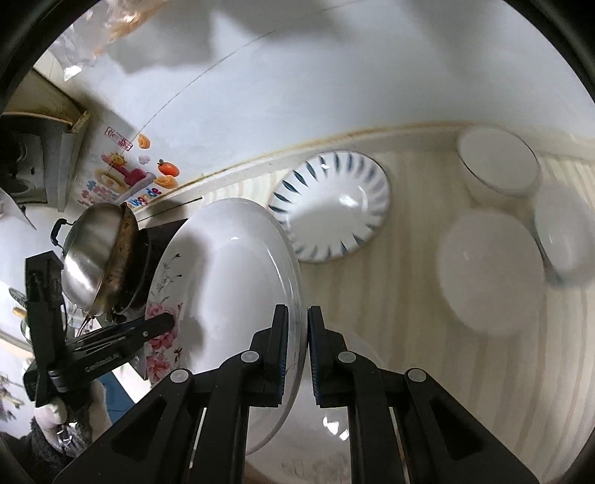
1. Out of the spot at (240, 225) and the spot at (412, 350), which one is the farther away?
the spot at (412, 350)
2. How far is the spot at (366, 62) from me, looking through this camera?
195mm
3. closer to camera: the spot at (405, 99) or the spot at (298, 97)?
the spot at (405, 99)
4. Estimate the distance from the camera to the spot at (490, 251).
196mm
5. What depth would a depth sensor at the camera report for the spot at (164, 329)?
192mm
6. For the log: distance between the spot at (240, 225) and the spot at (298, 97)?
220mm
